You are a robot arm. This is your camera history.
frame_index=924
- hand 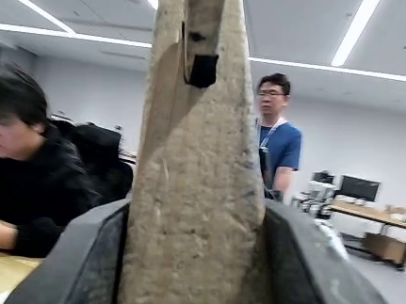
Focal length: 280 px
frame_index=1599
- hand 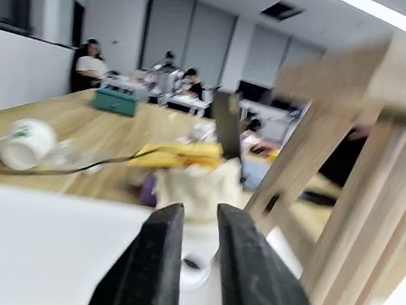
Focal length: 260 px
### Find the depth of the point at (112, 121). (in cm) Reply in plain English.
About 92.7 cm.

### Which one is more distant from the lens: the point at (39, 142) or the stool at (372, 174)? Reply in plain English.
The point at (39, 142), it's more distant.

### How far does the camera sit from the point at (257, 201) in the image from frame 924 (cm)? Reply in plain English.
Approximately 8.6 cm.

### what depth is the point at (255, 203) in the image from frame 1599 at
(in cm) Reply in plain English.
Its depth is about 23.1 cm.

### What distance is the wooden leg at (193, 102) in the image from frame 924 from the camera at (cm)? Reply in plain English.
It's 9.8 cm away.

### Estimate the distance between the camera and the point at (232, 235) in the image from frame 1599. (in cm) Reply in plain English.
Close to 6.9 cm.

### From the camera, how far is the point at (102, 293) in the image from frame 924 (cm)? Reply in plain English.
Somewhere near 6.7 cm.

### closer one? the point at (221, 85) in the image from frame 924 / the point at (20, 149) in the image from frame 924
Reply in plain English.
The point at (221, 85) in the image from frame 924 is nearer the lens.

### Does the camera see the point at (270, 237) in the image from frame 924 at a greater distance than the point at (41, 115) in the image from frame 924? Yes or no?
no

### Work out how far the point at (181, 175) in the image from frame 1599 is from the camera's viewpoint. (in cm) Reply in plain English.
It's about 38.9 cm away.

